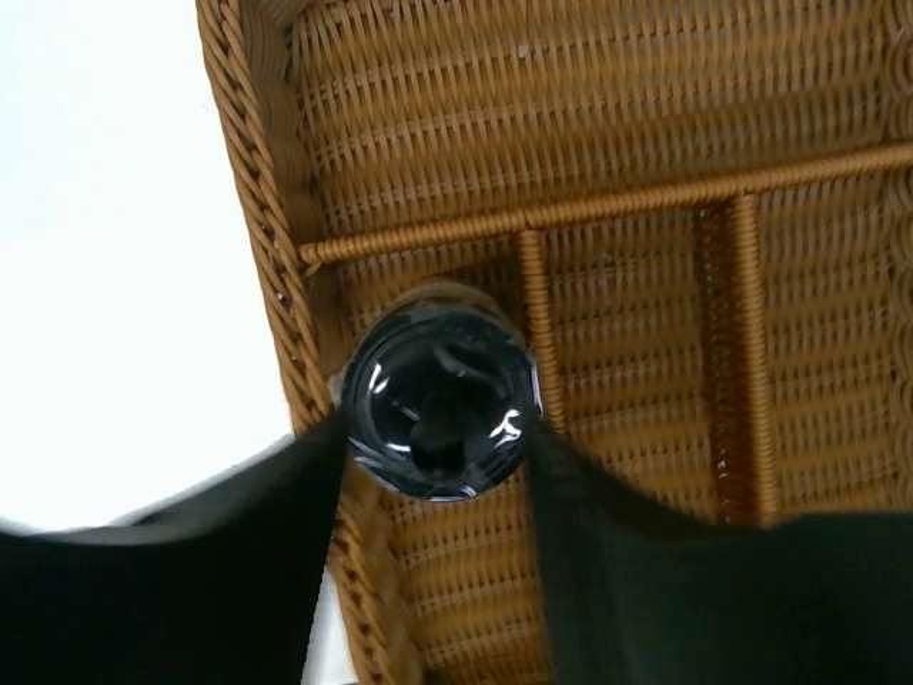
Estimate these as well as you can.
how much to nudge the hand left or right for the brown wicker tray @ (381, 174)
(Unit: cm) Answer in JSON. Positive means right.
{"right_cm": -3.0}

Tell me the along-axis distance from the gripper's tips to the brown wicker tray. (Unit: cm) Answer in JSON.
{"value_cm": 14.4}

